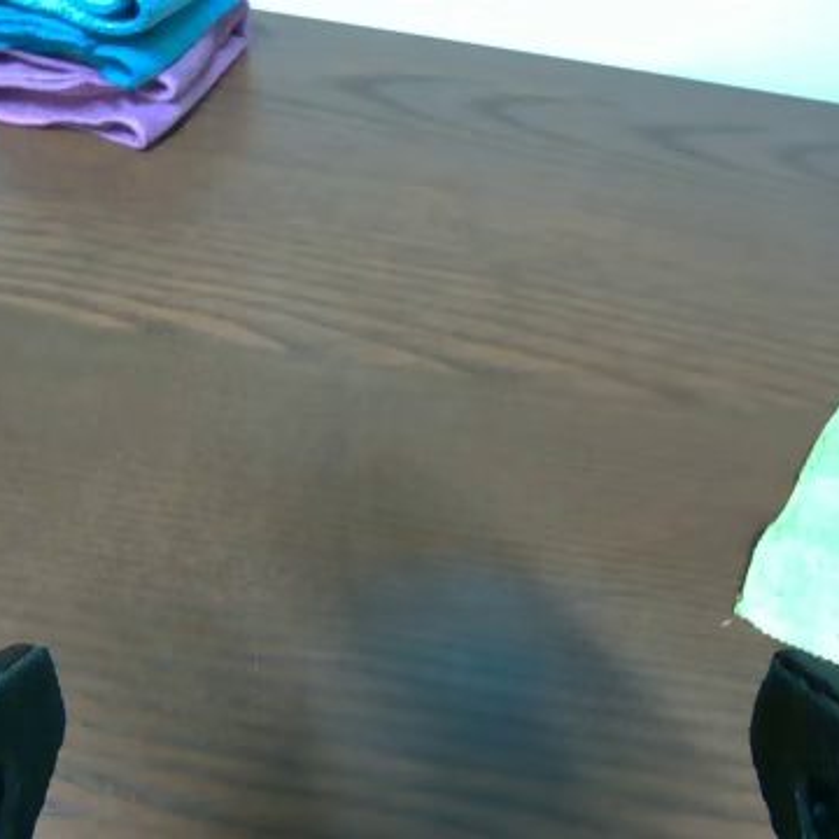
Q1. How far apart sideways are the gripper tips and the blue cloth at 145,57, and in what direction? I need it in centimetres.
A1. left by 12.9 cm

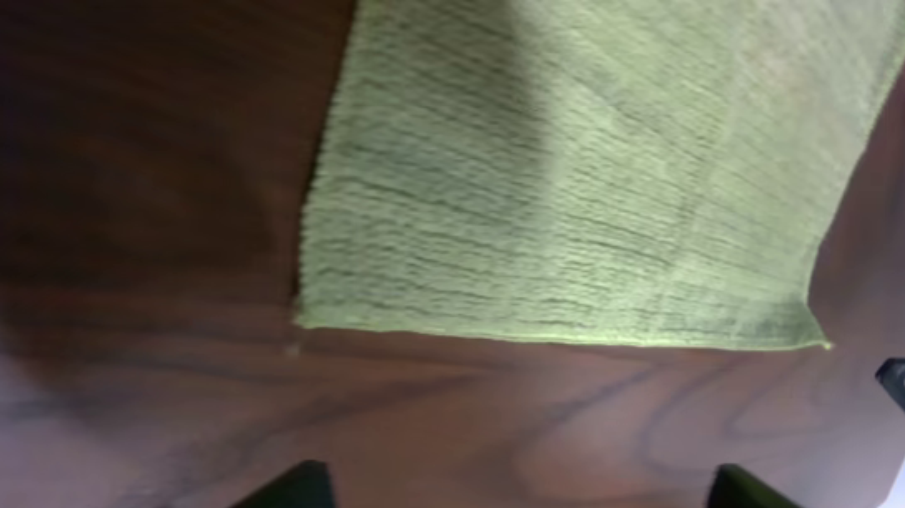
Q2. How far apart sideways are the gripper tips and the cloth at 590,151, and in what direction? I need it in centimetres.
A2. right by 2.6 cm

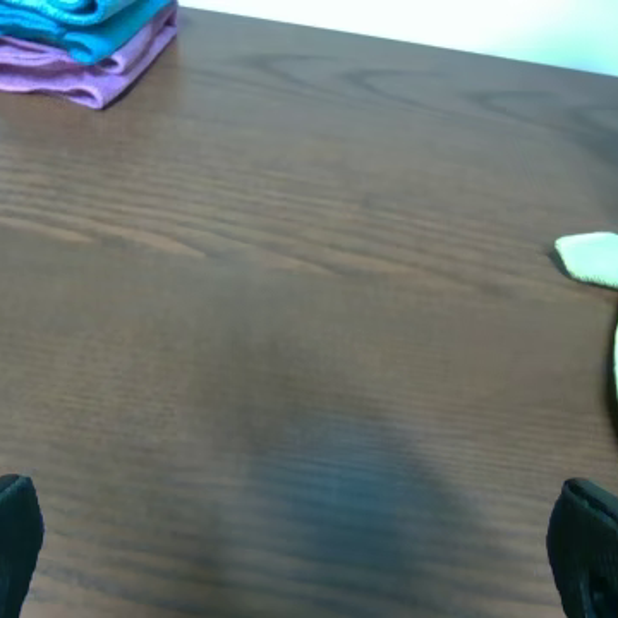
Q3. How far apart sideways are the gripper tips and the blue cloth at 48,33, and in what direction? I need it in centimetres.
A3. left by 16.0 cm

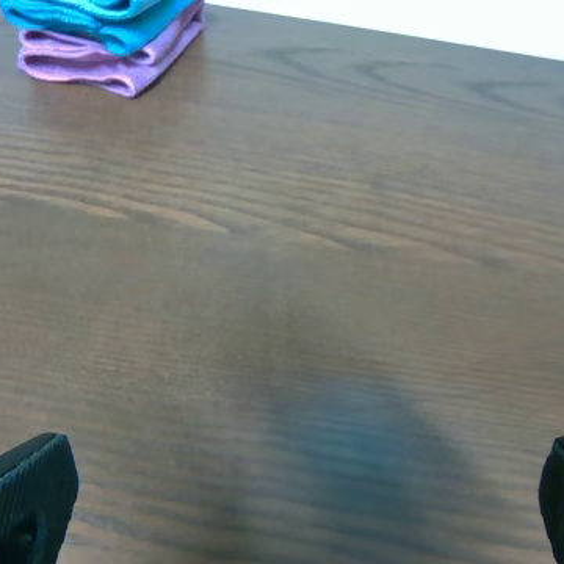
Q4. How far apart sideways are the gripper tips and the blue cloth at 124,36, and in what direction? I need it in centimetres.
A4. left by 13.3 cm

